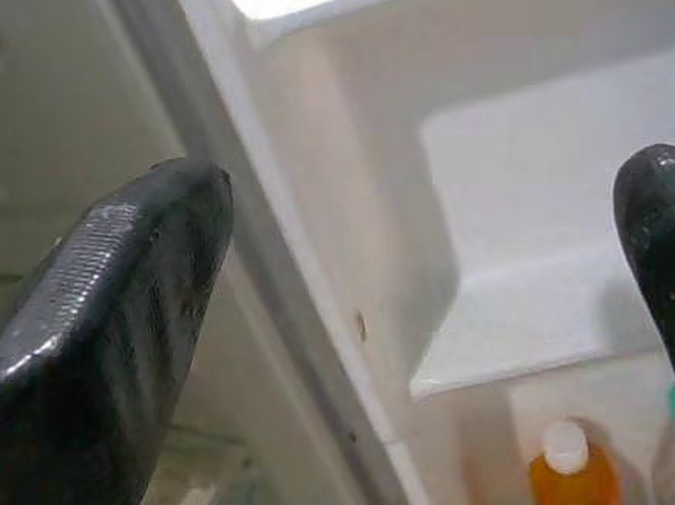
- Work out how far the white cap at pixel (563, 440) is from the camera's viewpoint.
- 43.4 cm, roughly.
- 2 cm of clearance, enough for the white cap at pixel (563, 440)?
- no
